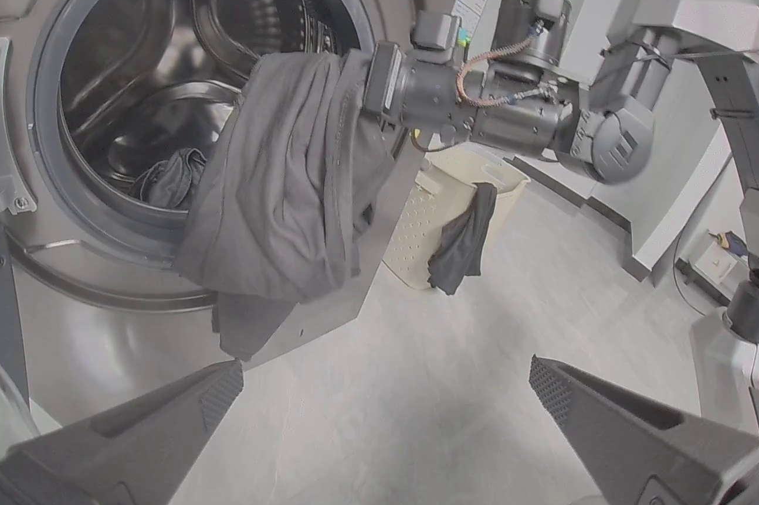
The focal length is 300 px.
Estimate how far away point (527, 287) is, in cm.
100.9
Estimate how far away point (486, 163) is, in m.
0.975
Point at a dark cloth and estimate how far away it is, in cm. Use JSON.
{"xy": [462, 242], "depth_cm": 66.3}
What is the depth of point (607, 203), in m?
2.168
